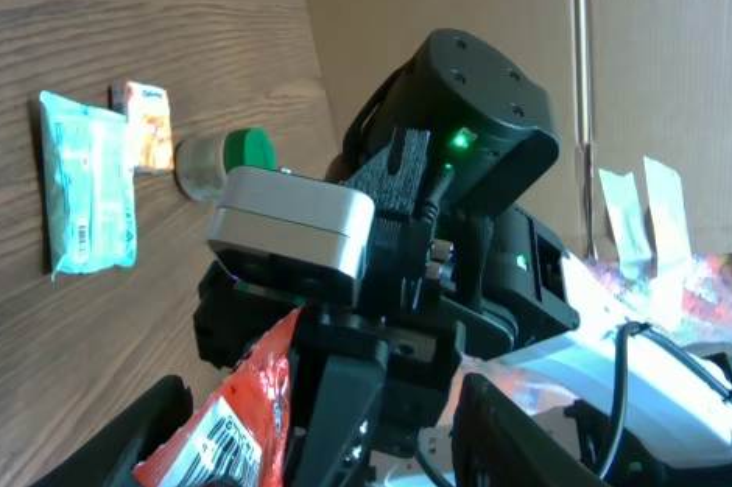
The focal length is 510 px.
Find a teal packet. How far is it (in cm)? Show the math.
Position in the image: (86, 164)
Endpoints: (82, 104), (95, 270)
Span in the image = sqrt((95 - 82)^2 + (270 - 104)^2) = 167 px
Real span ≈ 12.5 cm
Depth = focal length * real span / span in the image = 510 * 12.5 / 167 = 38.2 cm
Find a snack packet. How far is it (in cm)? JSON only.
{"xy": [221, 453], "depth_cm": 8.6}
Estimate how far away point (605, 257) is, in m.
0.992
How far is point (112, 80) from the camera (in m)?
0.440
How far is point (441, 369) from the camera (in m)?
0.188
